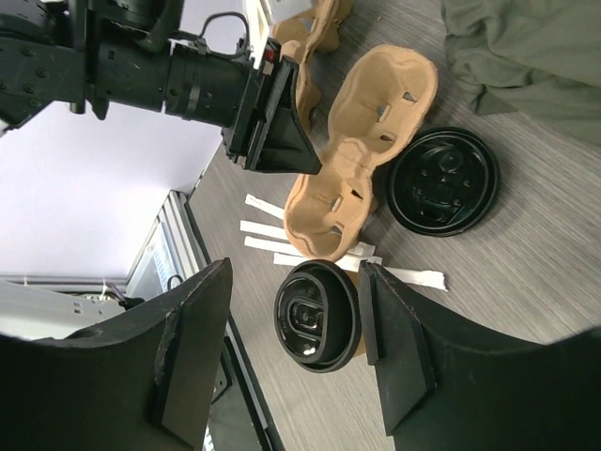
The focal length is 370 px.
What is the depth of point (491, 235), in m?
0.292
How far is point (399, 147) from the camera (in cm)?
31.1
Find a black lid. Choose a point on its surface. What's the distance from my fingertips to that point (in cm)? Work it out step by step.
Where the fingertips would meet: at (294, 269), depth ≈ 14.9 cm
Black lid: at (443, 182), depth ≈ 30.8 cm
Forward = object depth − fingertip depth = 30.8 − 14.9 = 15.9 cm
Right of the fingertips ≈ 12.2 cm
Down from the fingertips ≈ -5.4 cm
Total distance = √(forward² + right² + down²) = √(15.9² + 12.2² + (-5.4)²) = 20.8 cm
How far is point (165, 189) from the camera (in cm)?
74.5
